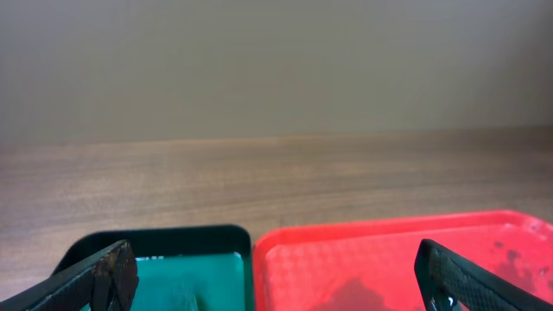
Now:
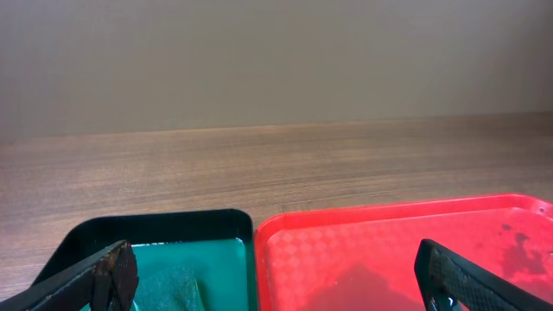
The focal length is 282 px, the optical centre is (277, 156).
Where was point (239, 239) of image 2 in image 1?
[238, 254]
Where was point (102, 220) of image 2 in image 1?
[103, 234]
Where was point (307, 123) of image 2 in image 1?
[305, 136]
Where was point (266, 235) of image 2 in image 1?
[264, 250]
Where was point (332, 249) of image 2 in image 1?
[328, 265]
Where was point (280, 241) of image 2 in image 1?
[277, 256]
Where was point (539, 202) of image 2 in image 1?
[531, 219]
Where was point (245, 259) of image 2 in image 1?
[243, 274]
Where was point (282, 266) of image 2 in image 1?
[279, 282]
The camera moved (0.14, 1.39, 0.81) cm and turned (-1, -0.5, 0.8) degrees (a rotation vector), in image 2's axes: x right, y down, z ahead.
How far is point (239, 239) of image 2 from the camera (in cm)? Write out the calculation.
Match in image 1: (238, 254)
Lens distortion: small
Corrected for the turn = (238, 254) rotated by (1, 0.5, -0.8) degrees = (242, 249)
Parallax in y = 249 − 239 = 10 px
Pixels from centre = 249 − 156 = 93 px
Depth = (focal length × move down − pixels from centre × move ahead) / parallax = (282 × 1.39 − 93 × 0.81) / 10 = (391.98 − 75.33) / 10 = 316.65 / 10 = 31.7 cm
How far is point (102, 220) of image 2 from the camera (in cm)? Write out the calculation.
Match in image 1: (103, 234)
Lens distortion: small
Corrected for the turn = (103, 234) rotated by (1, 0.5, -0.8) degrees = (108, 231)
Parallax in y = 231 − 220 = 11 px
Pixels from centre = 231 − 156 = 75 px
Depth = (focal length × move down − pixels from centre × move ahead) / parallax = (282 × 1.39 − 75 × 0.81) / 11 = (391.98 − 60.75) / 11 = 331.23 / 11 = 30.1 cm
